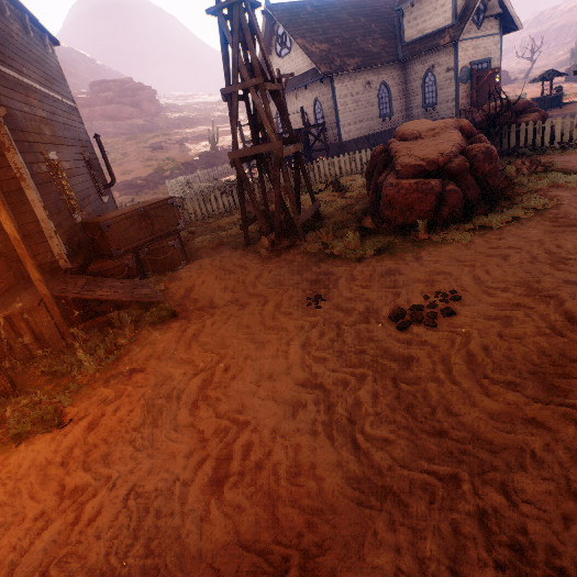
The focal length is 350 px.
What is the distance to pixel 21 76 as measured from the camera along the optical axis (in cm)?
793

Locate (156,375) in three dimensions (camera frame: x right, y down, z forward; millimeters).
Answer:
(-1843, 1203, 4913)

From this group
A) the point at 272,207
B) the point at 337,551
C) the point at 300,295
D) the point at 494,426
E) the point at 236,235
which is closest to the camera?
the point at 337,551

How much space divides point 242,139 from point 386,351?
19.1m

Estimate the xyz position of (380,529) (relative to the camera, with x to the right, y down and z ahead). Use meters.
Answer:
(0.65, 1.70, 2.57)

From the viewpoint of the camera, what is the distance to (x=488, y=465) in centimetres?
283

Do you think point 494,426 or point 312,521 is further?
point 494,426

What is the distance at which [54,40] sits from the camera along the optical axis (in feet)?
38.0

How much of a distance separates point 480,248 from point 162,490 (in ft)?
19.8

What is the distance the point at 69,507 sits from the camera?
10.7 feet

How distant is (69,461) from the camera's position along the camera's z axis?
378cm

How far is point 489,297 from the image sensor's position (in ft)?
16.0

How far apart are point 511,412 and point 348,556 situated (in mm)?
1885

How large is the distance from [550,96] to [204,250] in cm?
2363

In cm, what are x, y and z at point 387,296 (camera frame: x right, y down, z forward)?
(153, 11, 551)

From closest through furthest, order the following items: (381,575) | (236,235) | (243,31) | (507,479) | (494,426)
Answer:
(381,575) → (507,479) → (494,426) → (243,31) → (236,235)

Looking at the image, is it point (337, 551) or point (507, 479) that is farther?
point (507, 479)

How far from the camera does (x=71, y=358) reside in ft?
18.3

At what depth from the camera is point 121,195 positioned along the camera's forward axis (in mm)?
29272

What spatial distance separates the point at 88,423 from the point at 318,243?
5.73 m

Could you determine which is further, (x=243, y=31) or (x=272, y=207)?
(x=272, y=207)

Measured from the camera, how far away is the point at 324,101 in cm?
2264

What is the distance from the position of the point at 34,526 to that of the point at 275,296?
4.26 metres
